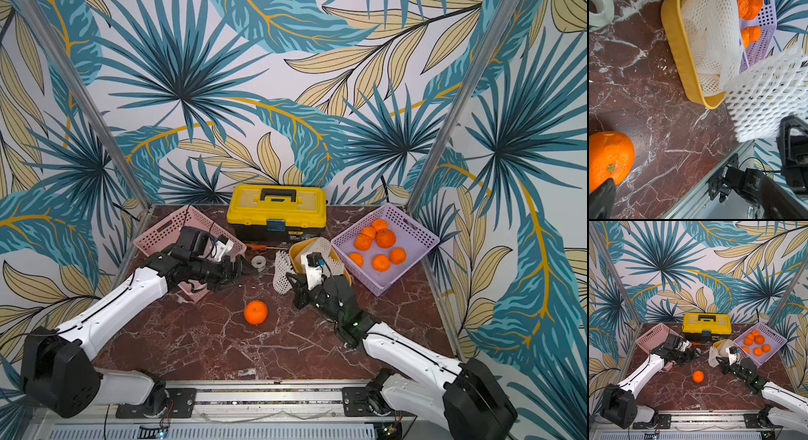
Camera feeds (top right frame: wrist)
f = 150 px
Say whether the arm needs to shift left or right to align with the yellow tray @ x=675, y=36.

I'm going with left.

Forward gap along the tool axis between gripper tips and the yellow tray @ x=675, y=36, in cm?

23.5 centimetres more.

